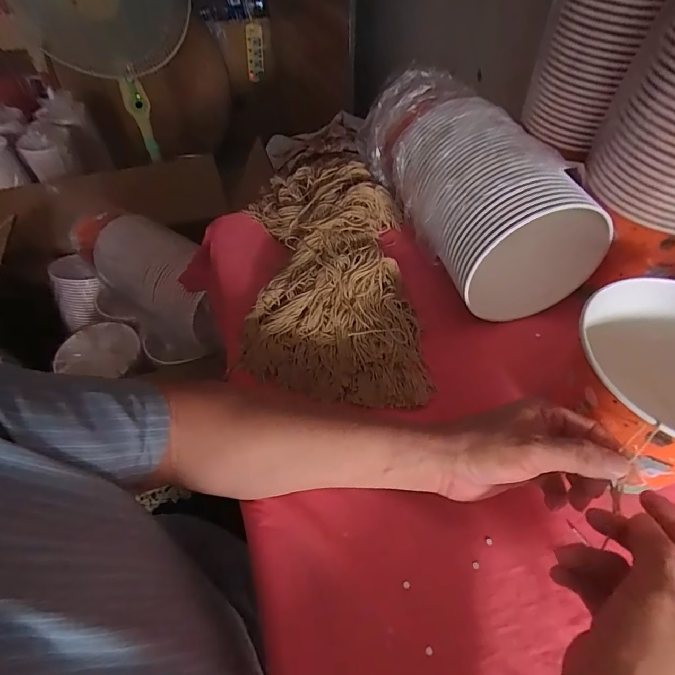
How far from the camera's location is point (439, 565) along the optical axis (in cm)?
35.5

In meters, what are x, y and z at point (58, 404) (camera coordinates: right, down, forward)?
(-0.186, 0.044, 0.284)

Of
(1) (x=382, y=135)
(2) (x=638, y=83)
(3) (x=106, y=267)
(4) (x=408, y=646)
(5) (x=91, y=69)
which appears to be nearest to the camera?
(4) (x=408, y=646)

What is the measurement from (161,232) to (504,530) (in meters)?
0.82

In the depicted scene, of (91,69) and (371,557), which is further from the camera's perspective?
(91,69)

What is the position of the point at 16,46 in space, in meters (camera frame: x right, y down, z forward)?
(-1.362, -1.236, 1.793)

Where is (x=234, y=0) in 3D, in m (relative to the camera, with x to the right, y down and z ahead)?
(-0.412, -1.359, 1.680)

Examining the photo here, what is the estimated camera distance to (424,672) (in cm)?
31.2

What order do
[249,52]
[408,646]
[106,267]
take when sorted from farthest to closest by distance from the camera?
[249,52] → [106,267] → [408,646]

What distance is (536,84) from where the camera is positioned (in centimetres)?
52.5

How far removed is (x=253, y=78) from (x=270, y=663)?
2.28m

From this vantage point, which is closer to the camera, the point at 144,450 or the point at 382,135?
the point at 144,450

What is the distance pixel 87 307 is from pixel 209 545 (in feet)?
2.52

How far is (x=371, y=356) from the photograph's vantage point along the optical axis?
1.475 ft

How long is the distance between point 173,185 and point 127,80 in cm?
29.7

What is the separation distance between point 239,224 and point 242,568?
478 millimetres

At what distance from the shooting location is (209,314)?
0.73m

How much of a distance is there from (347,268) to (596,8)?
393 mm

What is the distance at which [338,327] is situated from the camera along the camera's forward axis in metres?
0.46

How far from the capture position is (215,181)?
4.286 ft

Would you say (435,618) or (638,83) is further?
(638,83)

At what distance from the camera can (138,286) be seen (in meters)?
0.85

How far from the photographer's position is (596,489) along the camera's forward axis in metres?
0.30
